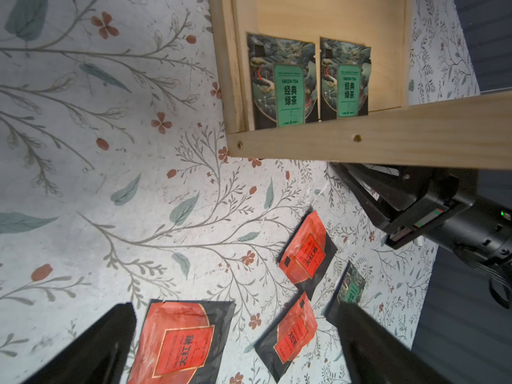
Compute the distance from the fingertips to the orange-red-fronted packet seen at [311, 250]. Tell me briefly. 0.199 m from the fingertips.
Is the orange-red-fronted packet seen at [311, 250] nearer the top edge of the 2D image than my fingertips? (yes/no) Yes.
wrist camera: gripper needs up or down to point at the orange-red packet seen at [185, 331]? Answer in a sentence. Go down.
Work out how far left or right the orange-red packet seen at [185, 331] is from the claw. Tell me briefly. Maybe 0.042 m left.
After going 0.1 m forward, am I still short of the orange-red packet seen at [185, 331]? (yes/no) No.
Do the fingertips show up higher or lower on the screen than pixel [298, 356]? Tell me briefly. The fingertips are higher in the picture.
